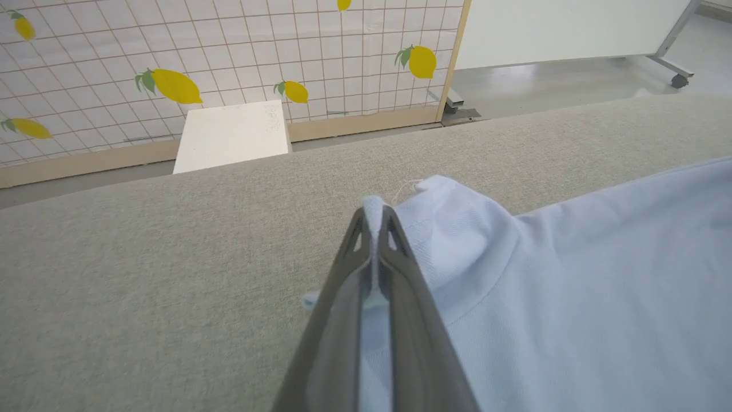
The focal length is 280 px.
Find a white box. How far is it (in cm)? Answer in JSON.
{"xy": [231, 134], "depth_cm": 61.4}
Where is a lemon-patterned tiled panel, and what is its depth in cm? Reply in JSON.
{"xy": [229, 52], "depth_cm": 59.1}
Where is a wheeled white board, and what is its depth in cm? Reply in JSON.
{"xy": [571, 29], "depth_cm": 96.9}
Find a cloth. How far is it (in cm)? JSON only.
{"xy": [571, 286], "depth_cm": 16.3}
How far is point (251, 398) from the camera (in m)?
0.129
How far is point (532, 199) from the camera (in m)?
0.216
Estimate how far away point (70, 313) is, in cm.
15.4
